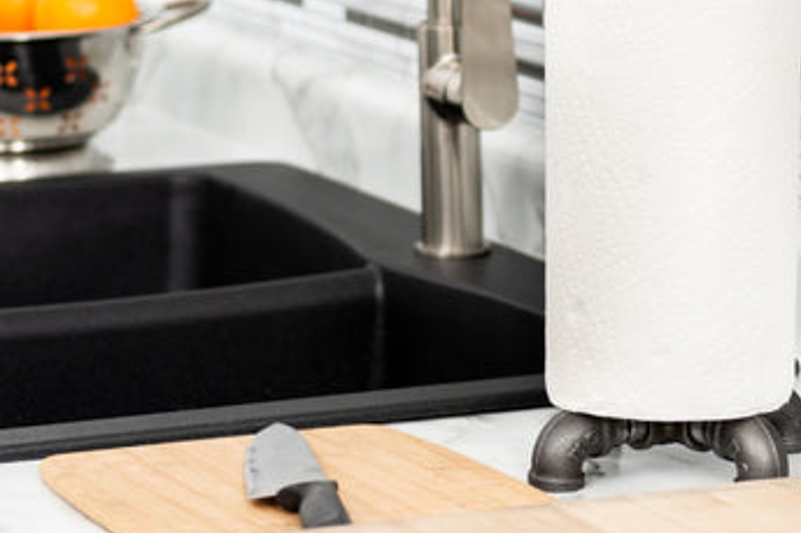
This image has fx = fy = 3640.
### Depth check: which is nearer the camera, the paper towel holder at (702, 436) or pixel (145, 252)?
the paper towel holder at (702, 436)

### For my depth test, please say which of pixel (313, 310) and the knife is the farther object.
pixel (313, 310)

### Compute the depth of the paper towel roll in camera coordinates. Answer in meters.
about 1.81 m

